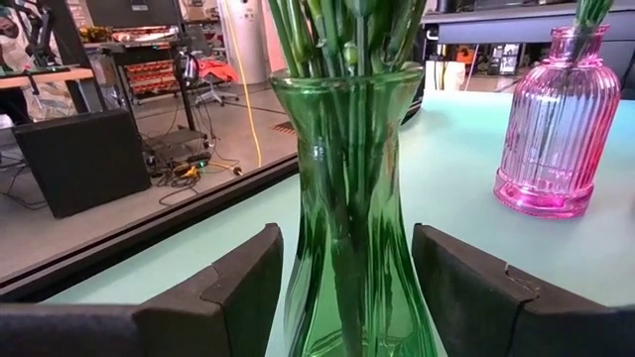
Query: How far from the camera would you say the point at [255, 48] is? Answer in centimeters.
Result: 547.7 centimeters
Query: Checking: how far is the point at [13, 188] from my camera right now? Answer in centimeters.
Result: 235.2 centimeters
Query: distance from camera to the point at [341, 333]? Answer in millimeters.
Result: 87 millimeters
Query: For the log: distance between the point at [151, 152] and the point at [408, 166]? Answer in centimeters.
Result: 275.8 centimeters
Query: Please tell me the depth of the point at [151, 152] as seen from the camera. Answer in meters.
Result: 2.640 meters
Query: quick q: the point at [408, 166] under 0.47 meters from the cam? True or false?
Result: true
